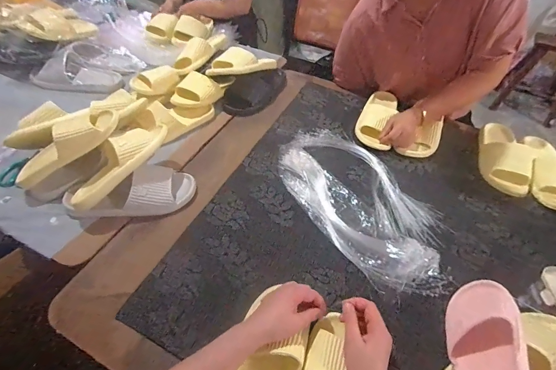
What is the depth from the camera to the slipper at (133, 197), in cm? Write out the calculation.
Opposite edges: (63, 194), (196, 191)
True span across the view ≈ 28.5 cm
Span in the image = √((196 − 63)² + (194 − 191)²) = 133 px
Focal length ≈ 320 px
Distance = focal length × true span ÷ span in the image = 320 × 28.5 ÷ 133 = 68.6 cm
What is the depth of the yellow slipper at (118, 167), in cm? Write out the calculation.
Opposite edges: (70, 205), (161, 125)
True span across the view ≈ 25.6 cm
Span in the image = √((161 − 70)² + (205 − 125)²) = 121 px
Distance = focal length × true span ÷ span in the image = 320 × 25.6 ÷ 121 = 67.7 cm
